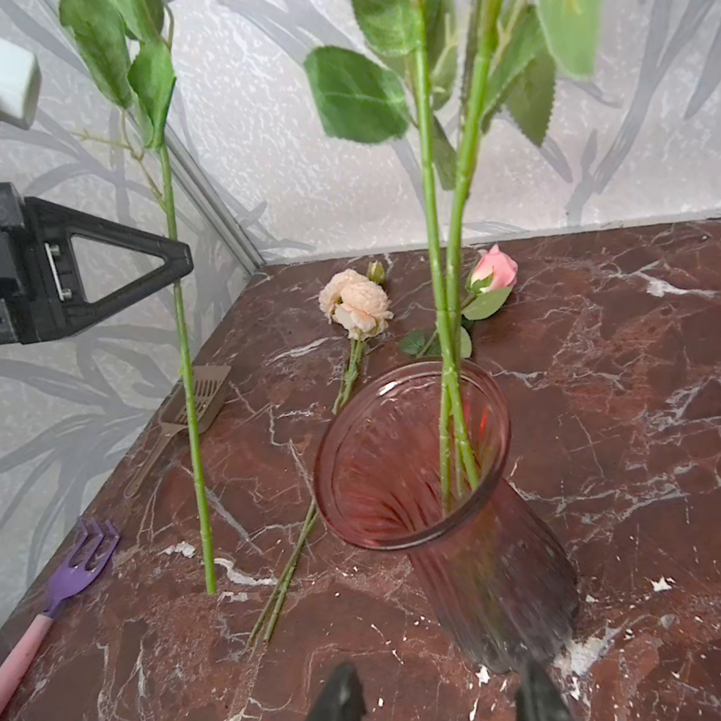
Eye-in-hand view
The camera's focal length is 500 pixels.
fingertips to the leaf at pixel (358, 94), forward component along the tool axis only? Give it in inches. It's 6.0 inches.
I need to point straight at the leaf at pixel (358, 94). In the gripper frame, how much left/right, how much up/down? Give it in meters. Move the gripper 0.024 meters to the left and 0.100 meters up.
